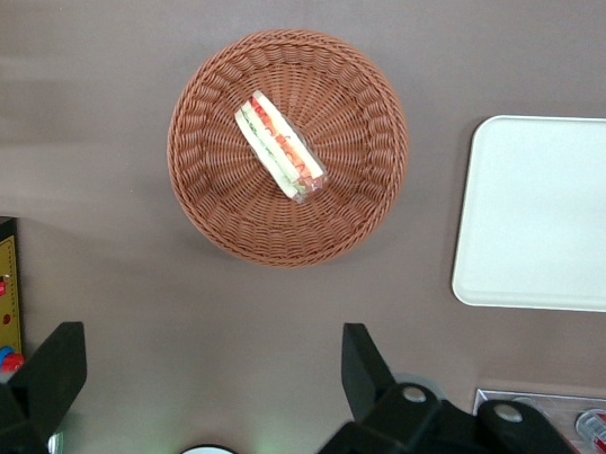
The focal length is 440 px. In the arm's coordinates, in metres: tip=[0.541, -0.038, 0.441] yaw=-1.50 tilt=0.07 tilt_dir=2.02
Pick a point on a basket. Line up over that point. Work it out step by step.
Basket: at (335, 96)
Where the gripper would land: (260, 167)
Gap right in the image ≈ 0.095 m
Gap up in the image ≈ 0.093 m
Image right, in the arm's axes = (cos(yaw), sin(yaw)) = (cos(-1.50), sin(-1.50)) = (0.071, -0.997)
Image up, in the arm's axes = (-sin(yaw), cos(yaw)) = (0.997, 0.071)
Move = gap right × image right + gap up × image up = 0.095 × (0.071, -0.997) + 0.093 × (0.997, 0.071) = (0.099, -0.088) m
New position = tip + move = (0.541, -0.038) + (0.099, -0.088) = (0.640, -0.126) m
Length of the move = √(0.099² + (-0.088)²) = 0.132 m
Lined up before the move (within 0.02 m)? 0.132 ≥ 0.02, so no
